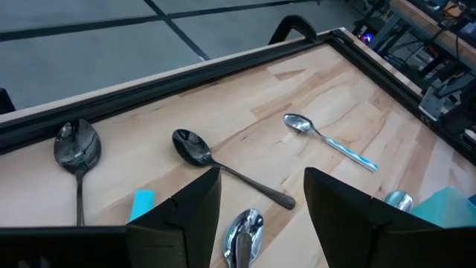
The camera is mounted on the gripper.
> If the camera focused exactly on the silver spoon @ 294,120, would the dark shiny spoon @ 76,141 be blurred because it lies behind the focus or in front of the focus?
in front of the focus
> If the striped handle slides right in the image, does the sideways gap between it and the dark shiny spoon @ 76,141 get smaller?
no
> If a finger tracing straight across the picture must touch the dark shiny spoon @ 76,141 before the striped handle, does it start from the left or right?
left
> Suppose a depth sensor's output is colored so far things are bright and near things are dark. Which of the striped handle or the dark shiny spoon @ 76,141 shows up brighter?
the striped handle
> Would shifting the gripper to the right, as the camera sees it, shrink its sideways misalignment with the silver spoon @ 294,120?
yes
